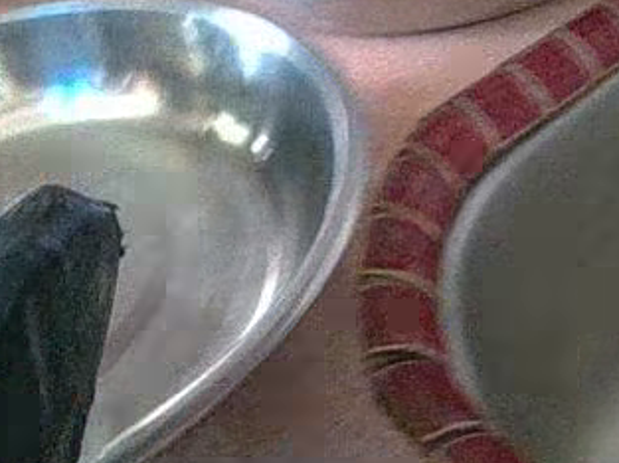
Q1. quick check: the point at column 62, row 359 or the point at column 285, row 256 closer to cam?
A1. the point at column 62, row 359

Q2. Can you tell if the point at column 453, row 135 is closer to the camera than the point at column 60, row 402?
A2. no

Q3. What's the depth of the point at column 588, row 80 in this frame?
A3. 19.9 cm

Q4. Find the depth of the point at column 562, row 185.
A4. 20.0 cm

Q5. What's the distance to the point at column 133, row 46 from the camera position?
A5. 20.5 cm

